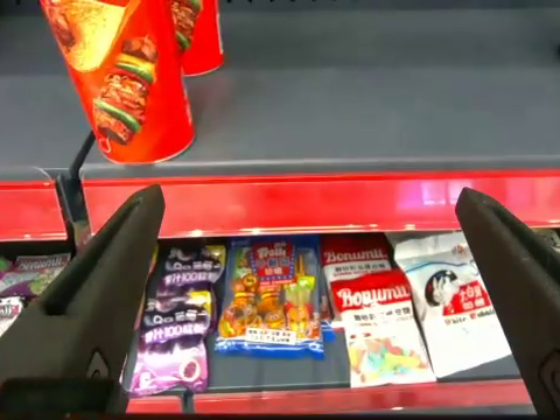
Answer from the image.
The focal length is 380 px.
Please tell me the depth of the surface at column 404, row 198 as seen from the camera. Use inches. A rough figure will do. Its depth is about 10 in.
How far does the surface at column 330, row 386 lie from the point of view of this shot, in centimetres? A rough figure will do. About 55 cm.
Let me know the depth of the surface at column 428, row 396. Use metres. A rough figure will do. 0.55 m, roughly.
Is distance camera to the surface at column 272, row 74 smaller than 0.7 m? yes
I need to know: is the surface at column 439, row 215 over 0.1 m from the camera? yes
